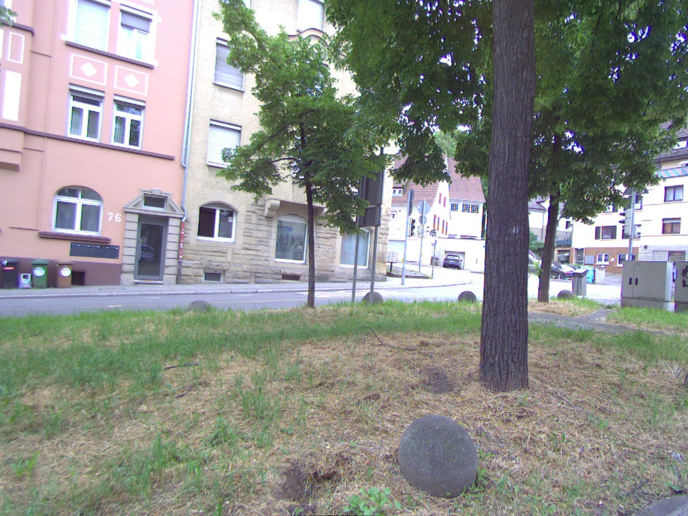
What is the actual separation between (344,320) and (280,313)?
121 centimetres

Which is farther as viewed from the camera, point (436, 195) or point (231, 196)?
point (436, 195)

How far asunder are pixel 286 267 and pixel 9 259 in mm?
9796

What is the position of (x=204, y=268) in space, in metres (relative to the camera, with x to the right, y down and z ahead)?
(-5.79, 0.42, 17.43)

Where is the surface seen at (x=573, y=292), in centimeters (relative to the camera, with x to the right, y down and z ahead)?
(762, 109, 1412)

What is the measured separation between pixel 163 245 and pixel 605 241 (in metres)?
49.7

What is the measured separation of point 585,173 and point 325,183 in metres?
6.41

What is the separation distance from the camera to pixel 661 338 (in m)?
6.33

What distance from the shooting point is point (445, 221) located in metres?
54.3

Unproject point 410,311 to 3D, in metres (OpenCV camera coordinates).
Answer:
(1.30, 0.99, 8.26)

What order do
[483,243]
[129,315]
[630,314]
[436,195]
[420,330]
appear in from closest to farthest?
[483,243] → [420,330] → [129,315] → [630,314] → [436,195]

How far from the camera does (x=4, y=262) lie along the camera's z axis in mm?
13514

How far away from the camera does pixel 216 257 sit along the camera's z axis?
17.4 meters

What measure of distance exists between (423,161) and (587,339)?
3.40 meters

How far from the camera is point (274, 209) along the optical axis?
18.7m

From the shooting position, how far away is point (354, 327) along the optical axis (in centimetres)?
622

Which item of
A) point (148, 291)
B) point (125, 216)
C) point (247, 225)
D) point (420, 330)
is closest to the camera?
point (420, 330)

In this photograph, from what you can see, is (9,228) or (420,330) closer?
(420,330)

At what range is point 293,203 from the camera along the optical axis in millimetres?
19157

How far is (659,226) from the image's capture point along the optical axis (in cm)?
4227

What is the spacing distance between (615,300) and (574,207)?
447 centimetres

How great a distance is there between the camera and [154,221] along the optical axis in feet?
54.2

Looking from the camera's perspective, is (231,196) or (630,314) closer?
(630,314)
